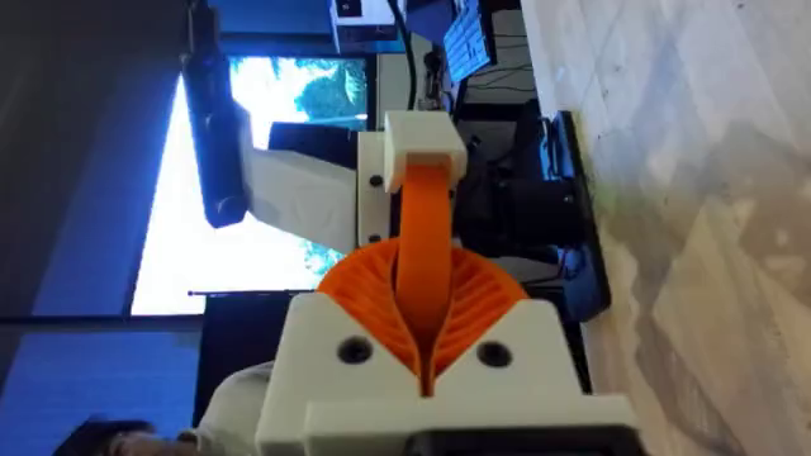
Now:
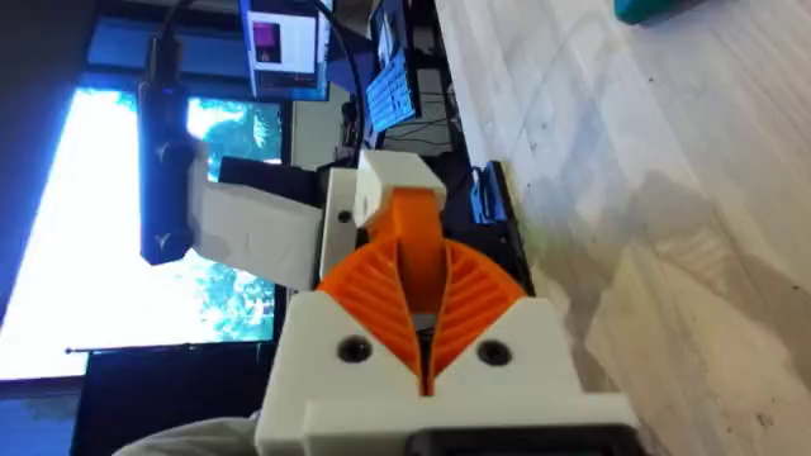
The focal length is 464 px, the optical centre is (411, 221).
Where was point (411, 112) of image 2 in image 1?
[485, 59]
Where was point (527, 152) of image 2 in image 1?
[598, 100]
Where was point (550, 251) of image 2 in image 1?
[619, 212]
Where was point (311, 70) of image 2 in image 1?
[391, 21]
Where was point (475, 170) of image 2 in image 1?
[545, 121]
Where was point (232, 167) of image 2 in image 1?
[280, 133]
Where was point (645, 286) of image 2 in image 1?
[721, 256]
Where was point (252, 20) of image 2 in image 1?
out of view
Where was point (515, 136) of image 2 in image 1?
[586, 82]
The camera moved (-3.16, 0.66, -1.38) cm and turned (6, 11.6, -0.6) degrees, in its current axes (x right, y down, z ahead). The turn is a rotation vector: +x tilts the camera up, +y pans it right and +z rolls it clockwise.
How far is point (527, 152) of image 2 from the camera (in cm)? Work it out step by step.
In image 1: (598, 100)
Lens distortion: small
Corrected for the turn = (598, 100) rotated by (-6, -11.6, 0.6) degrees = (494, 157)
Shift in x = 494 - 527 = -33 px
Pixels from centre = 494 - 411 = 83 px
Depth = (focal length · move right - pixels from centre · move ahead) / shift = (464 · (-3.16) - 83 · (-1.38)) / (-33) = (-1466.24 - (-114.54)) / (-33) = -1351.7 / (-33) = 41.0 cm
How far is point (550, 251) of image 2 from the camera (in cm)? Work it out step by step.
In image 1: (619, 212)
Lens distortion: small
Corrected for the turn = (619, 212) rotated by (-6, -11.6, 0.6) degrees = (515, 261)
Shift in x = 515 - 550 = -35 px
Pixels from centre = 515 - 411 = 104 px
Depth = (focal length · move right - pixels from centre · move ahead) / shift = (464 · (-3.16) - 104 · (-1.38)) / (-35) = (-1466.24 - (-143.52)) / (-35) = -1322.72 / (-35) = 37.8 cm
